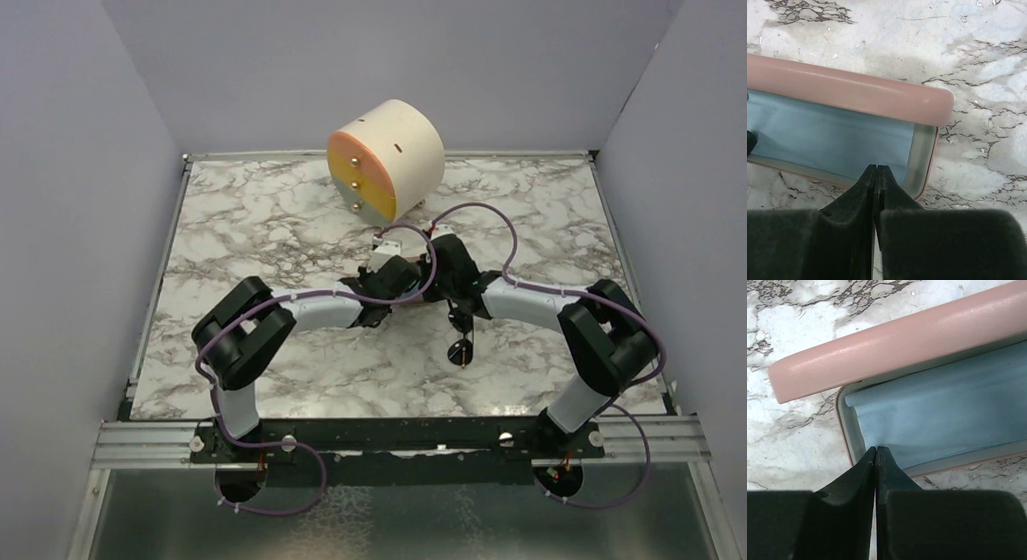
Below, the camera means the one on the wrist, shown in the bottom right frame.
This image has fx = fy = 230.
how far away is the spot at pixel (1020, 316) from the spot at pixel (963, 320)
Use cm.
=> About 1.7 centimetres.
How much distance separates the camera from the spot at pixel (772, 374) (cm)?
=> About 8.0 centimetres.
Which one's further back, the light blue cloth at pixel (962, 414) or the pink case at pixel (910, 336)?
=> The light blue cloth.
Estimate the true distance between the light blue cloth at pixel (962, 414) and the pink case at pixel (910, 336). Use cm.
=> About 9.0 centimetres.
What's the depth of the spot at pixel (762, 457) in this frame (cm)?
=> About 17.1 centimetres.
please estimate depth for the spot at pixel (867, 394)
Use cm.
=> About 14.9 centimetres.
